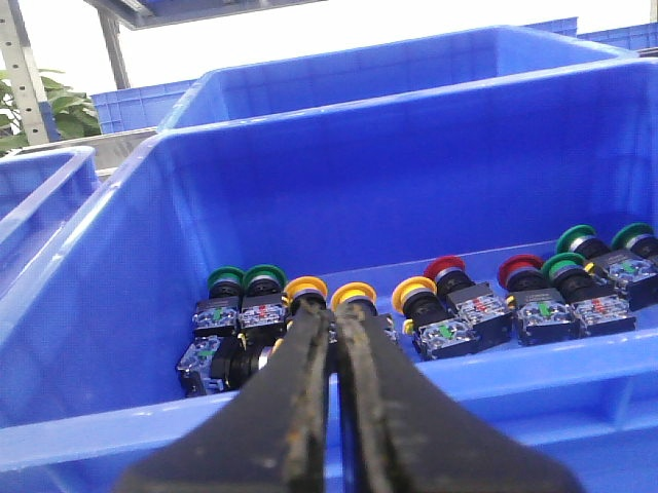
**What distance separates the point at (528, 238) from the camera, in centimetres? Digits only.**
47.9

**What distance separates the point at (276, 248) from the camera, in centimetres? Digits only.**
46.6

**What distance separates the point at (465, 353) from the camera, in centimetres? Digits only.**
35.8

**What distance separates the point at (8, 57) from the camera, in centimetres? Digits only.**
119.7

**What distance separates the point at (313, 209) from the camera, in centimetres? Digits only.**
45.1

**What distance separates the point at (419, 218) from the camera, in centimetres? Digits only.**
46.2

